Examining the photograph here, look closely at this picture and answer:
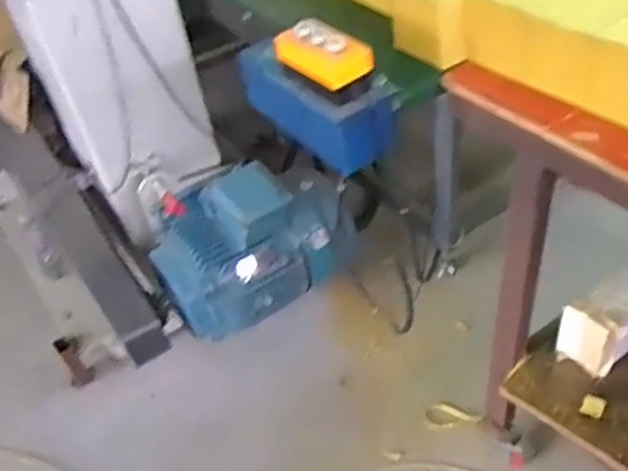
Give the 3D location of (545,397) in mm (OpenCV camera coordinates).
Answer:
(451, 316, 1232)

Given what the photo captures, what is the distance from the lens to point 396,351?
68.56 inches

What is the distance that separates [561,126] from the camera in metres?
0.940

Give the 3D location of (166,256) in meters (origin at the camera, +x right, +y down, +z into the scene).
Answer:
(-0.340, 0.055, 1.579)

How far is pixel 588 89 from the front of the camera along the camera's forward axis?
0.922 metres

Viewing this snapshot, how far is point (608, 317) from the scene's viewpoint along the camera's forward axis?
1.184 m

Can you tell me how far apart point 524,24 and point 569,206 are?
455 mm

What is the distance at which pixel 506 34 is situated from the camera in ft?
3.258

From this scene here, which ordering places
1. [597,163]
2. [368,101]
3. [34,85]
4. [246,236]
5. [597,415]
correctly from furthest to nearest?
[34,85], [246,236], [597,415], [368,101], [597,163]

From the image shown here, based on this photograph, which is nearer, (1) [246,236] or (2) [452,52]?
(2) [452,52]

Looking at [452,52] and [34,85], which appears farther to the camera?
[34,85]

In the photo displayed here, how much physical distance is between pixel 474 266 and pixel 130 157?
3.012 ft

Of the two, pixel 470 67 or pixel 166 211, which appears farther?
pixel 166 211

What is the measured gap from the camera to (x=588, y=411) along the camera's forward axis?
3.855 feet

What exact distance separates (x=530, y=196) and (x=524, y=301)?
22.3cm

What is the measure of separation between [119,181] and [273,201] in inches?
15.16

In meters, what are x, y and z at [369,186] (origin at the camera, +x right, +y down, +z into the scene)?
(0.176, -0.141, 2.052)

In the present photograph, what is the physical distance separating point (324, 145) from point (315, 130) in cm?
2.6

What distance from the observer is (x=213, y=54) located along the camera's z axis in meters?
2.445

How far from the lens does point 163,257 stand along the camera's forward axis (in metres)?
1.587

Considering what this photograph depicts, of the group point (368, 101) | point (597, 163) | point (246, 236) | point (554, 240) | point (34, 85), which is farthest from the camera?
point (34, 85)

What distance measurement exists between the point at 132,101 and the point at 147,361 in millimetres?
597

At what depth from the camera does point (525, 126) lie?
960 millimetres
